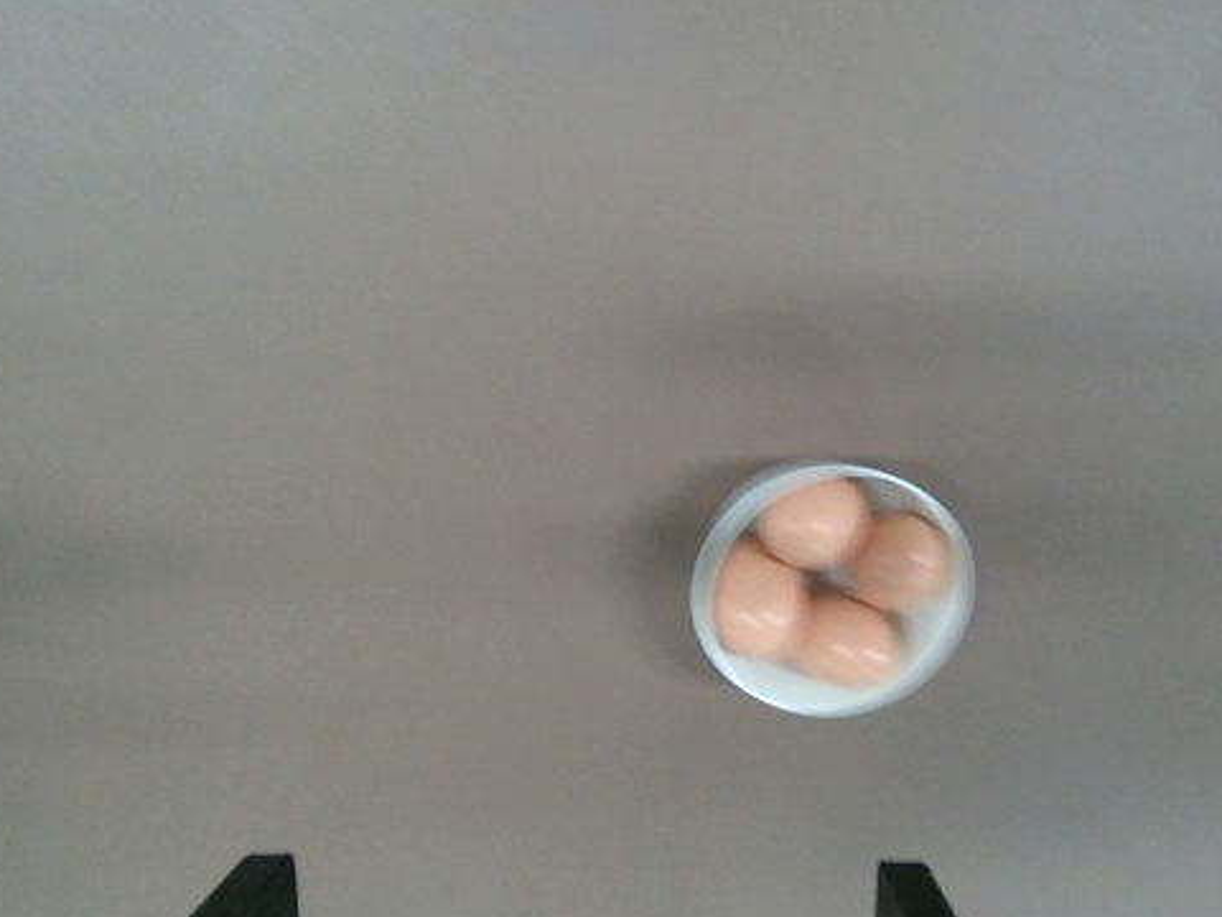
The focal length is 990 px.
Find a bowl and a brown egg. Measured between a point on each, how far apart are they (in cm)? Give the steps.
Bowl: pixel (935, 627), depth ~ 45.6 cm
Brown egg: pixel (810, 531), depth ~ 41.7 cm
Gap in the image plane ~ 7.8 cm
Depth gap = 45.6 - 41.7 = 3.9 cm
Distance = sqrt(gap in the image plane**2 + depth gap**2) = sqrt(7.8**2 + 3.9**2) = 8.7 cm
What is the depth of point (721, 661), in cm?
44.6
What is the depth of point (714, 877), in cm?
54.4
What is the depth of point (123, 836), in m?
0.50
